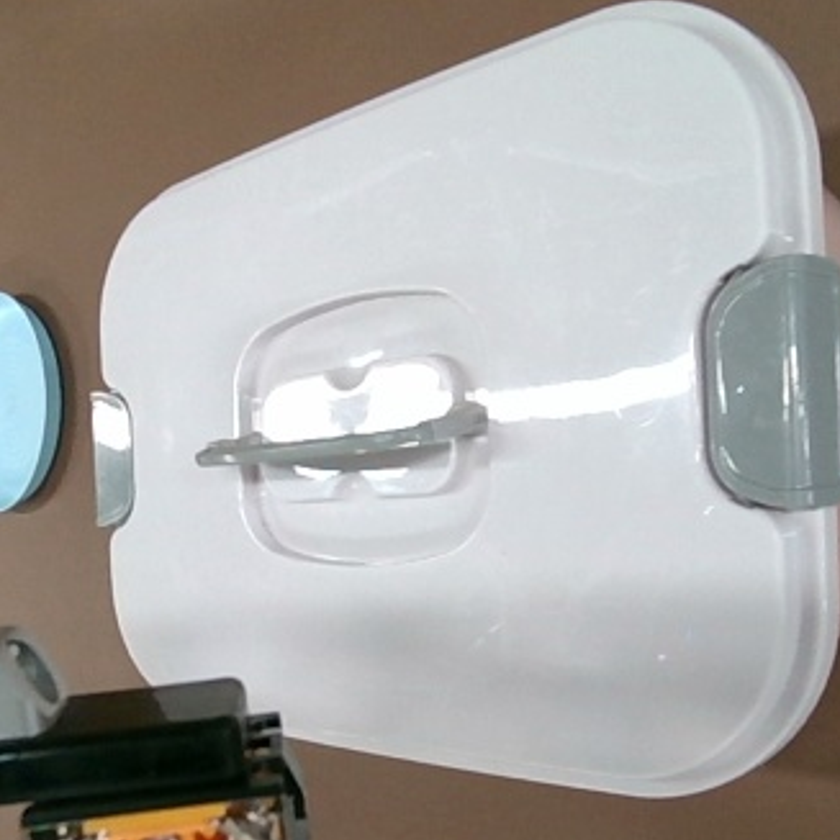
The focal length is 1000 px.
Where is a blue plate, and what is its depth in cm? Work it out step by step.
Location: (1, 376)
Edge pixels: (1, 294), (1, 509)
Size in pixels = 509 − 294 = 215 px
True size ≈ 17.9 cm
Depth = focal length × true size ÷ size in pixels = 1000 × 17.9 ÷ 215 = 83.3 cm
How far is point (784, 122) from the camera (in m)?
0.26
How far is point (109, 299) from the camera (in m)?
0.46
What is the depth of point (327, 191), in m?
0.37
